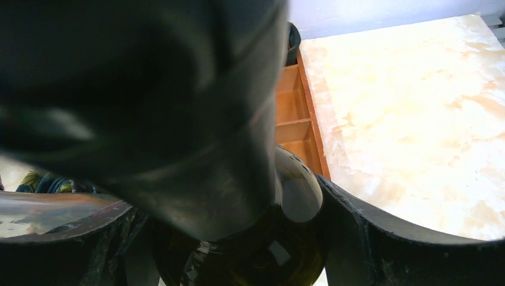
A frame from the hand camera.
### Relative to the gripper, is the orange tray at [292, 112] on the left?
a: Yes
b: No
b

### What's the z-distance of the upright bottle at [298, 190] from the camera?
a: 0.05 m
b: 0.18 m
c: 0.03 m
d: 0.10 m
d

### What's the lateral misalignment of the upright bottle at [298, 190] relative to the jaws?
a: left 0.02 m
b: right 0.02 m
b

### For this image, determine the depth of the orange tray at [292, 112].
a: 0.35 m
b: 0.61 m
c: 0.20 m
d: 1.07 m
a

